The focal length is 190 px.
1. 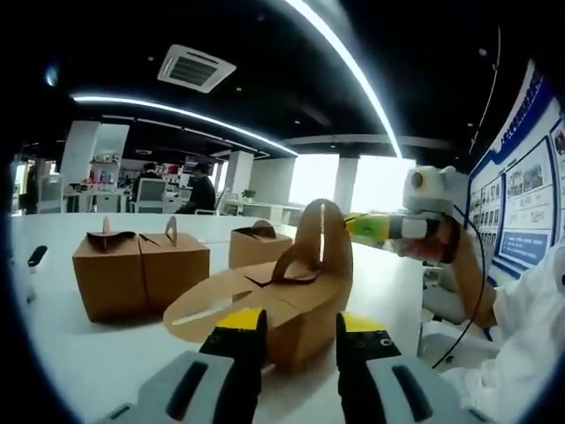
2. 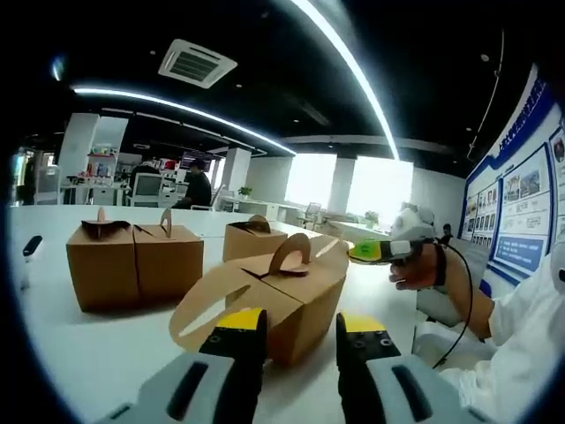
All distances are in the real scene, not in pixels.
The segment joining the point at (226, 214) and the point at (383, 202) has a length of twelve feet.
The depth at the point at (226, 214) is four feet.
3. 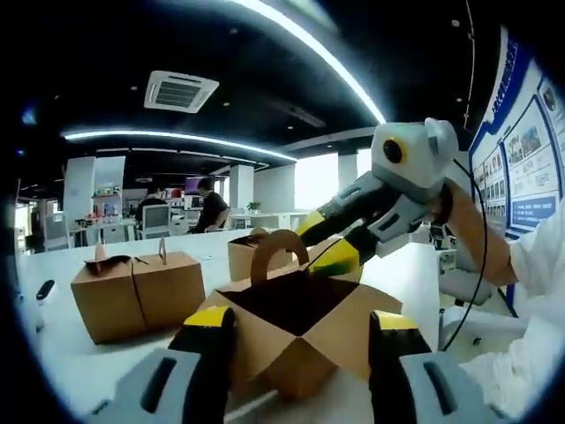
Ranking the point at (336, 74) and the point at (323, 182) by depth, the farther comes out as the point at (323, 182).
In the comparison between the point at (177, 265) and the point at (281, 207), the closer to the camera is the point at (177, 265).
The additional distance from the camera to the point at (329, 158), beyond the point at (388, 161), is fifteen feet.
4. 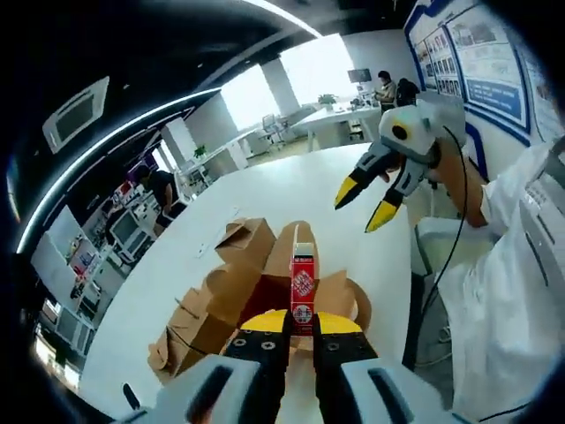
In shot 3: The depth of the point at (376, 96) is seven feet.
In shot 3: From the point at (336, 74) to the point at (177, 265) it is nine feet.
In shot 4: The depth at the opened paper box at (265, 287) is one foot.
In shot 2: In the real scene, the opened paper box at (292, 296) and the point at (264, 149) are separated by nineteen feet, point to point.
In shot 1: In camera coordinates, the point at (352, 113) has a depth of nine feet.
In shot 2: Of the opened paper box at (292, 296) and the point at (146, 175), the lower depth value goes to the opened paper box at (292, 296).
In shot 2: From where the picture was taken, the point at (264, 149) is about seventeen feet away.
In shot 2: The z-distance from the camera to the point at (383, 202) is thirteen feet.
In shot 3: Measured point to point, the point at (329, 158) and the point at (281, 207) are six feet apart.
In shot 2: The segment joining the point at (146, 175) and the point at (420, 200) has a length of sixteen feet.
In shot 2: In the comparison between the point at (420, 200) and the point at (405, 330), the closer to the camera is the point at (405, 330).
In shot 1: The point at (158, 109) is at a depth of eight feet.
